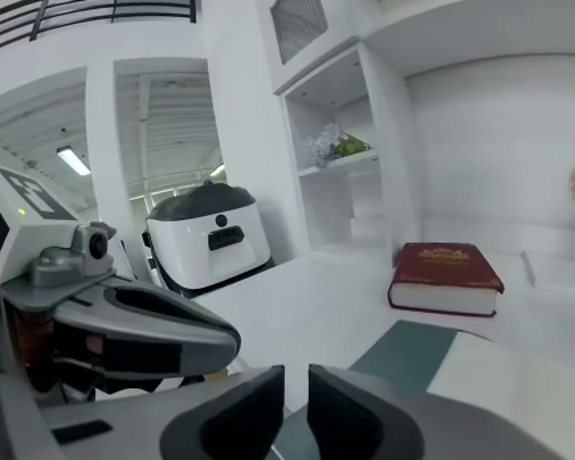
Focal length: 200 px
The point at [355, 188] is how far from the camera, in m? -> Estimated at 0.723 m.
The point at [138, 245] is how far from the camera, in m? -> Estimated at 1.247 m.
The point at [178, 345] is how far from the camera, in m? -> Estimated at 0.085 m.
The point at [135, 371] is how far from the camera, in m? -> Estimated at 0.071 m.
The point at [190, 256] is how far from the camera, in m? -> Estimated at 0.778 m.
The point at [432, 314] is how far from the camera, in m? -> Estimated at 0.226 m.
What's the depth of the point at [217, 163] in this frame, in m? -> 5.060 m, roughly.
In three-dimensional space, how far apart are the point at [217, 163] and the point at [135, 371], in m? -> approx 5.567 m
